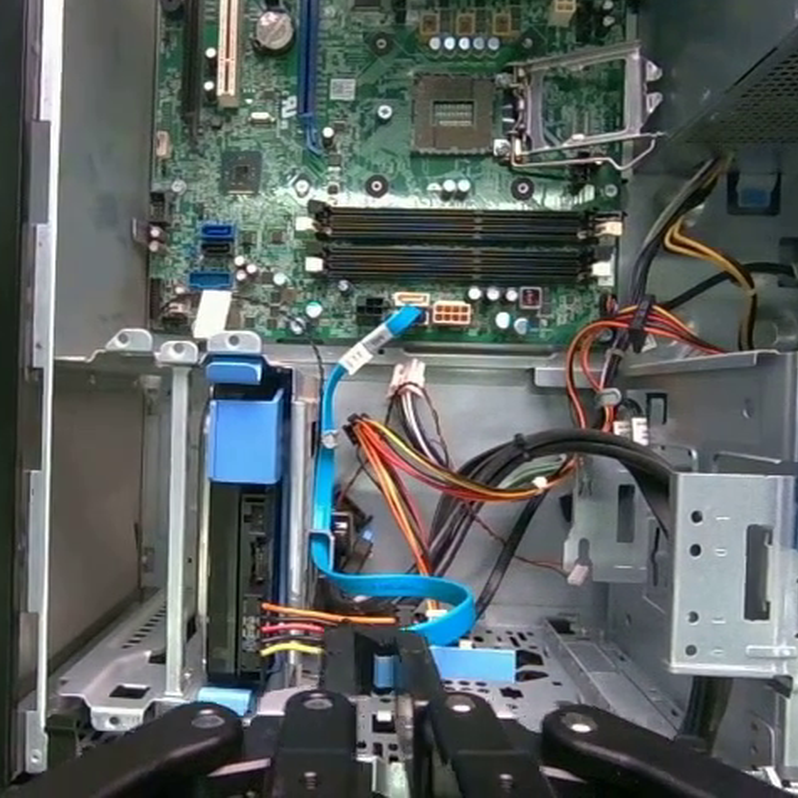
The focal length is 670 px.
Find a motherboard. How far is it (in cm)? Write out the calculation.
Location: (341, 183)
Edges: (153, 162), (618, 169)
Span in pixels = sqrt((618 - 153)**2 + (169 - 162)**2) = 465 px
Physical span ~ 24.5 cm
Depth = focal length * physical span / span in pixels = 670 * 24.5 / 465 = 35.3 cm
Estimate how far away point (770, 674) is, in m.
0.20
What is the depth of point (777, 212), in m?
0.35
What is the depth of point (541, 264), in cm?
34.0
